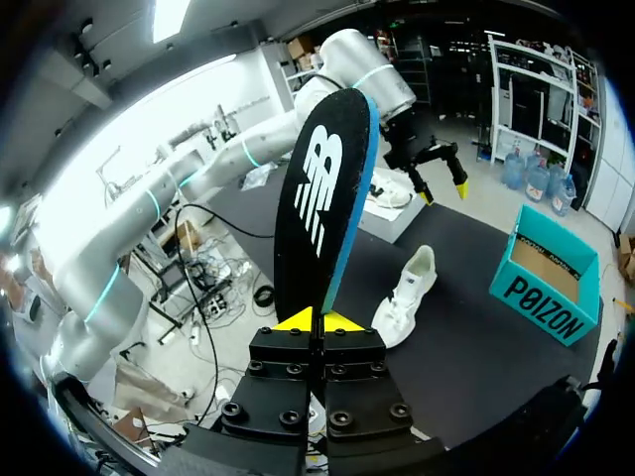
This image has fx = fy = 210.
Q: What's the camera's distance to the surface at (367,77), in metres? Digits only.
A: 0.27
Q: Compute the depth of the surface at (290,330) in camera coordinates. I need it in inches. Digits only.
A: 3
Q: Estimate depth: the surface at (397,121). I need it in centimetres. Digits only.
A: 31
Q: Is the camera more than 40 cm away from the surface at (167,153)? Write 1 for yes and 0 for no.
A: 1
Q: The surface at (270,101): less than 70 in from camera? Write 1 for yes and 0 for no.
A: 0
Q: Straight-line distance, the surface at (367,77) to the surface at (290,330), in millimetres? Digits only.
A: 366
